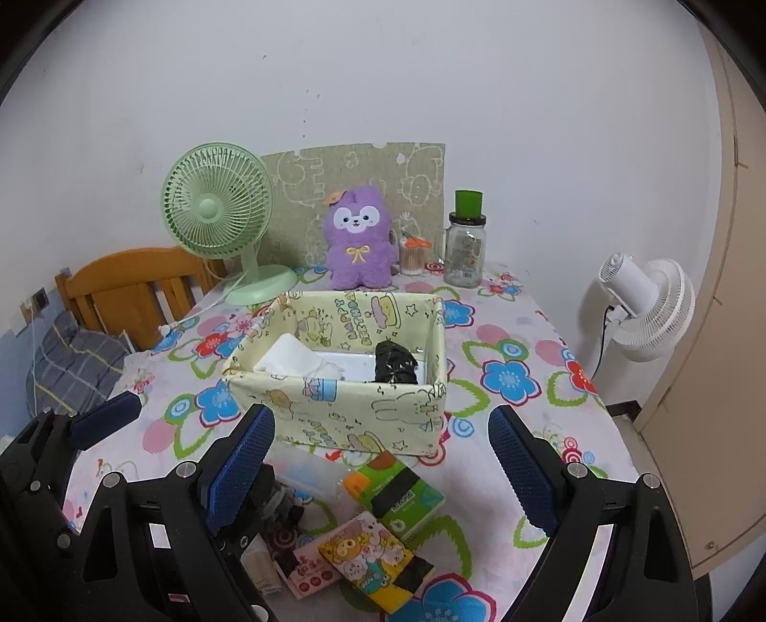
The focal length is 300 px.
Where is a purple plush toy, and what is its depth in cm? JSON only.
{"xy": [359, 239], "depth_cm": 53.4}
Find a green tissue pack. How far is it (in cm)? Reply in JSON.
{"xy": [395, 498], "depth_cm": 20.5}
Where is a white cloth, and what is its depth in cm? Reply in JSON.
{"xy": [297, 359], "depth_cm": 30.0}
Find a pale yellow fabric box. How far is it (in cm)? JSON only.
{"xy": [335, 412], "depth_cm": 23.1}
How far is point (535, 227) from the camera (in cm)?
61.0
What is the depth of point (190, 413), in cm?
30.7
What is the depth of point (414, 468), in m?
0.253
